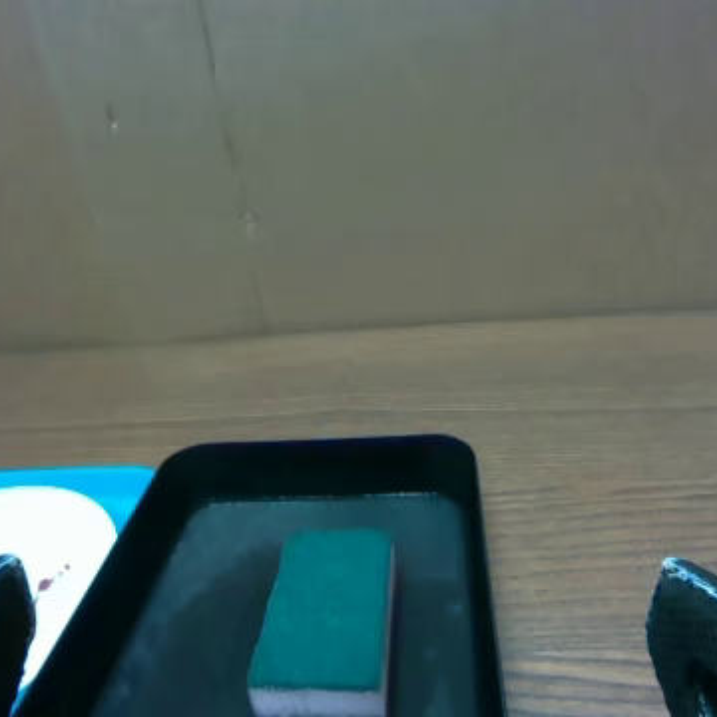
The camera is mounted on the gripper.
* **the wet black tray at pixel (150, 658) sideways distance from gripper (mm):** left by 92
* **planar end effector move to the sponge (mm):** left by 8, then down by 152
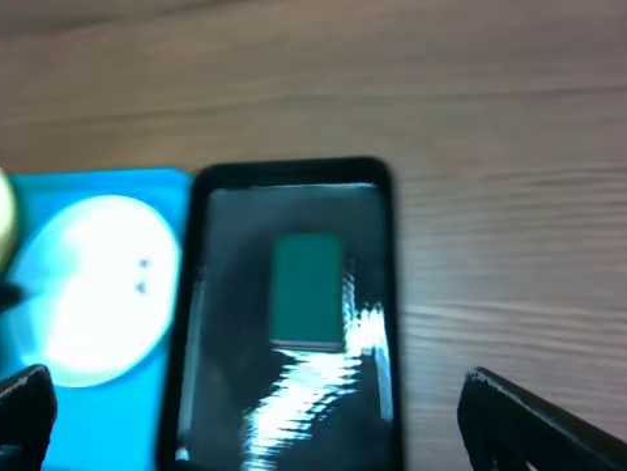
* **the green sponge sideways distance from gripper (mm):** right by 41
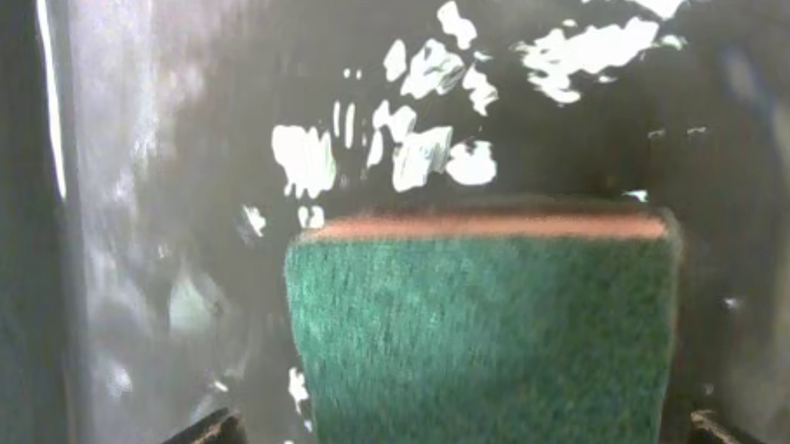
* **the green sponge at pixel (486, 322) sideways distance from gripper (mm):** right by 3
